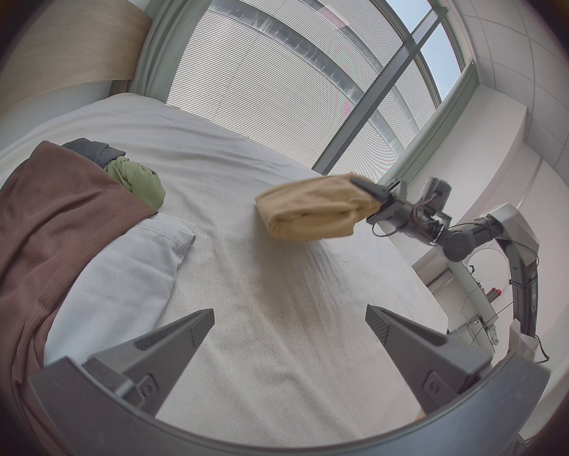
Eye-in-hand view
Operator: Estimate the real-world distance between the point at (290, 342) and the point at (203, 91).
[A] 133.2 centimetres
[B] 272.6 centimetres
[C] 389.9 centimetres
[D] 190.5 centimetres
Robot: A
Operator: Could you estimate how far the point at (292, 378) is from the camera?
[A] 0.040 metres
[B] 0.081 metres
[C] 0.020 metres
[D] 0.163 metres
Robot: D
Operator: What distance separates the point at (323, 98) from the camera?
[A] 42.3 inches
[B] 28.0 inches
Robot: A
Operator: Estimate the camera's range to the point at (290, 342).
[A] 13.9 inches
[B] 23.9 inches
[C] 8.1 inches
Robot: C
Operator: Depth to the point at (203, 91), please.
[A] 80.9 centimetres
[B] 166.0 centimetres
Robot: A
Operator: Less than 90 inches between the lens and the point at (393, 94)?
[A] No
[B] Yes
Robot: B
